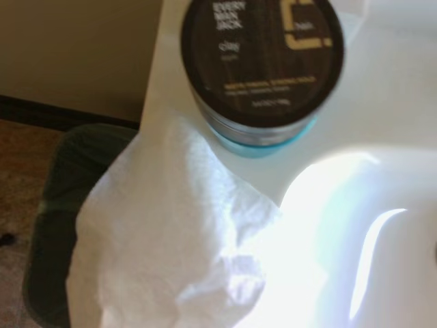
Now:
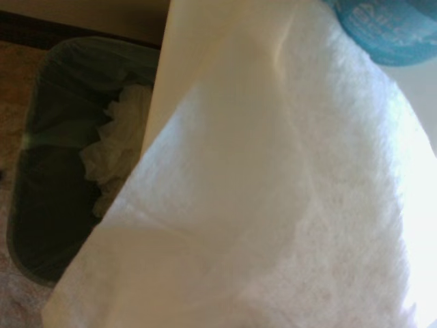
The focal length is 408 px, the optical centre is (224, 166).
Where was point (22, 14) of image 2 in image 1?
[41, 102]
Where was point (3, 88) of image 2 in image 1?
[21, 163]
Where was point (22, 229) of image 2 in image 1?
[34, 281]
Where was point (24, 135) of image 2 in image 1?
[41, 202]
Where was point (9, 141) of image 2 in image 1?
[23, 209]
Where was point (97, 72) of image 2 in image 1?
[102, 150]
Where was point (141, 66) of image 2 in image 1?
hidden
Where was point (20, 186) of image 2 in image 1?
[35, 244]
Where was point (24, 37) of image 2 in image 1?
[41, 120]
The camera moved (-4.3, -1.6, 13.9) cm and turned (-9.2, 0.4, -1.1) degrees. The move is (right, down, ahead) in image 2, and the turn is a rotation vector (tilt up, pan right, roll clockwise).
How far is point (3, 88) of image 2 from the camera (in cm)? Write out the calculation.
In image 1: (21, 163)
Lens distortion: small
Corrected for the turn = (21, 163) rotated by (9.2, -0.4, 1.1) degrees = (15, 93)
Parallax in x = 15 − 3 = 12 px
Pixels from centre = 15 − 224 = -209 px
Depth = (focal length × move right − pixels from centre × move ahead) / parallax = (408 × (-4.3) − (-209) × 13.9) / 12 = (-1754.4 − (-2905.1)) / 12 = 1150.7 / 12 = 95.9 cm
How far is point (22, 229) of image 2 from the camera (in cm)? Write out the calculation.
In image 1: (34, 281)
Lens distortion: small
Corrected for the turn = (34, 281) rotated by (9.2, -0.4, 1.1) degrees = (35, 209)
Parallax in y = 209 − 229 = -20 px
Pixels from centre = 209 − 166 = 43 px
Depth = (focal length × move down − pixels from centre × move ahead) / parallax = (408 × (-1.6) − 43 × 13.9) / (-20) = (-652.8 − 597.7) / (-20) = -1250.5 / (-20) = 62.5 cm
